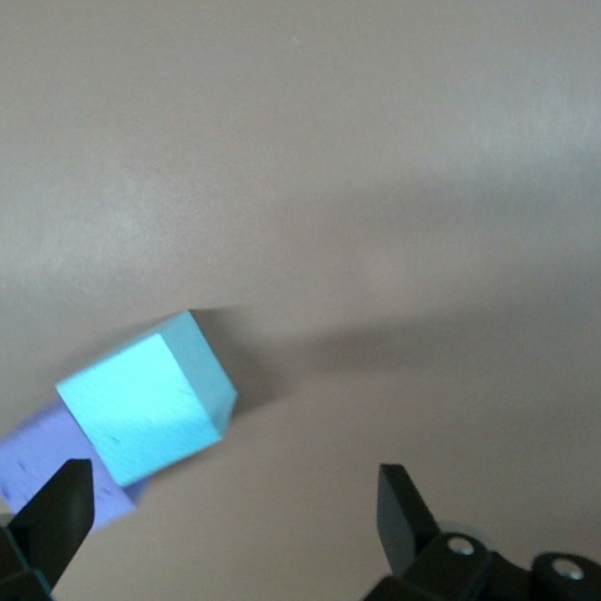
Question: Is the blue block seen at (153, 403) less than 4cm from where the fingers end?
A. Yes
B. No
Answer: B

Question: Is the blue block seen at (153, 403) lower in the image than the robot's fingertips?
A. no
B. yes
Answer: A

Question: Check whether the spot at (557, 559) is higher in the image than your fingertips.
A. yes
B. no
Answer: B

